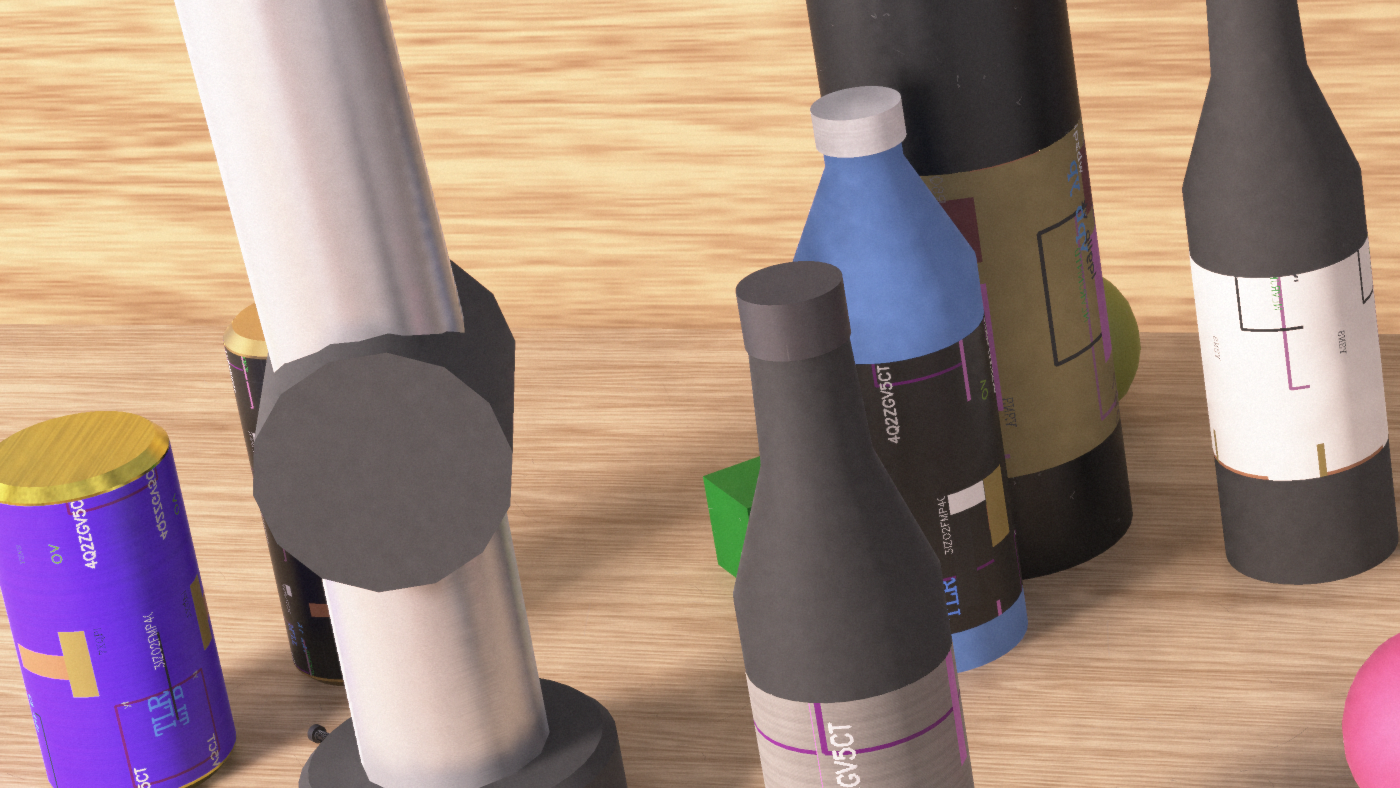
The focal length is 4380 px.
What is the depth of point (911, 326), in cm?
143.0
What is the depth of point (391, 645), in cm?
136.7
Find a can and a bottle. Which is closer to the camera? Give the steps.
Can: pixel (109, 606), depth: about 145.2 cm
Bottle: pixel (836, 567), depth: about 122.0 cm
Comparison: 122.0 < 145.2
Closer to the camera: bottle
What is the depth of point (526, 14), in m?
1.99
